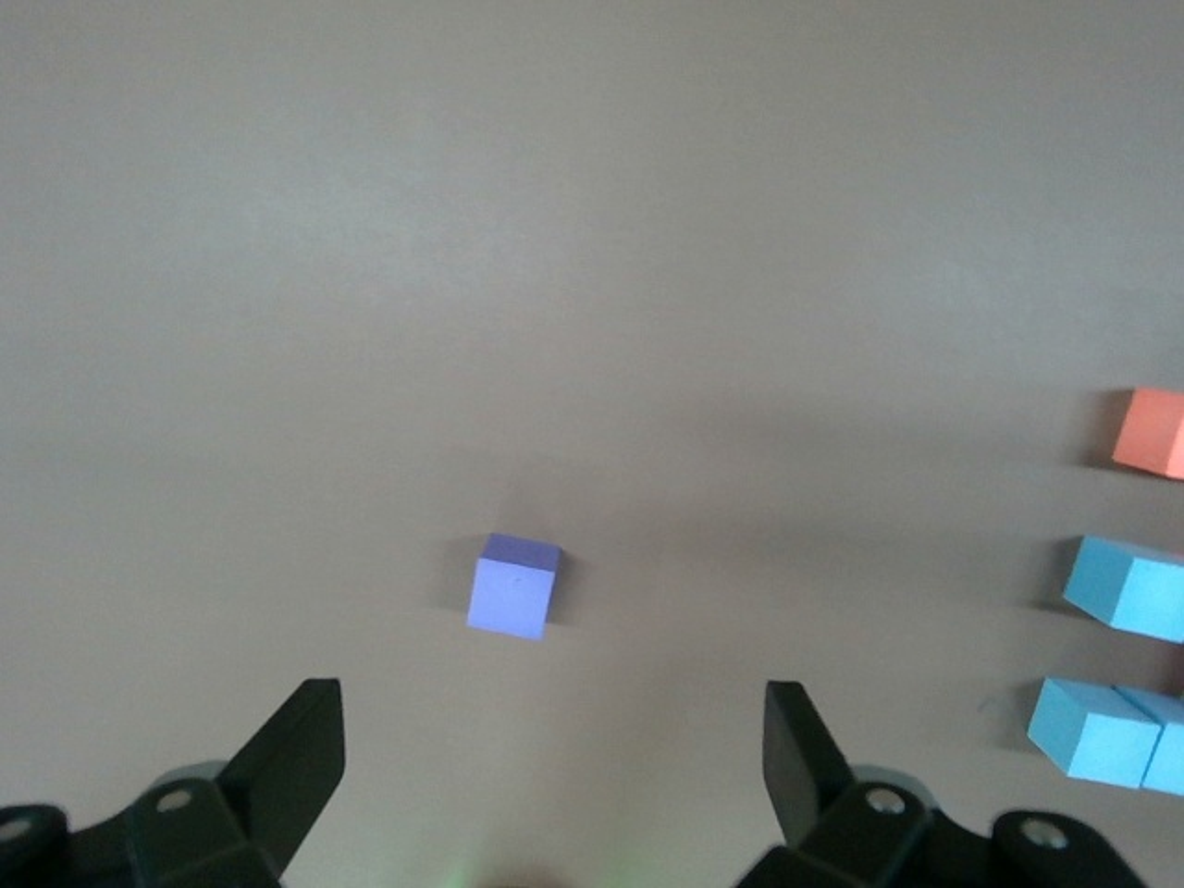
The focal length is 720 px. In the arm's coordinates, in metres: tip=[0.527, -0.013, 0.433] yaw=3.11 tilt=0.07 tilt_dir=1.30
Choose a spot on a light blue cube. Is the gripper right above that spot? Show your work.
Light blue cube: at (515, 568)
Where the gripper would land: (594, 445)
Error right in the picture ≈ -0.062 m
Error up in the picture ≈ -0.088 m
Picture right, in the arm's axes = (cos(yaw), sin(yaw)) = (cos(3.11), sin(3.11)) = (-1.000, 0.032)
Picture up, in the arm's axes = (-sin(yaw), cos(yaw)) = (-0.032, -1.000)
Move = error right · picture right + error up · picture up = -0.062 · (-1.000, 0.032) + (-0.088) · (-0.032, -1.000) = (0.065, 0.086) m
New position = tip + move = (0.527, -0.013) + (0.065, 0.086) = (0.592, 0.073) m
Length of the move = √(0.065² + 0.086²) = 0.108 m
Lined up (within 0.02 m)? 0.108 ≥ 0.02, so no
